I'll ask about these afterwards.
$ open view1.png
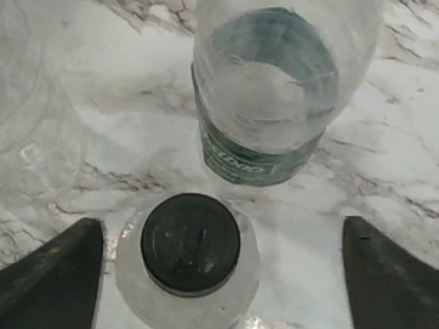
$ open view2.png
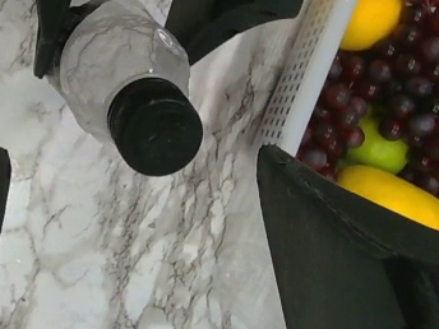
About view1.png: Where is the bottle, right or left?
right

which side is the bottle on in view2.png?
left

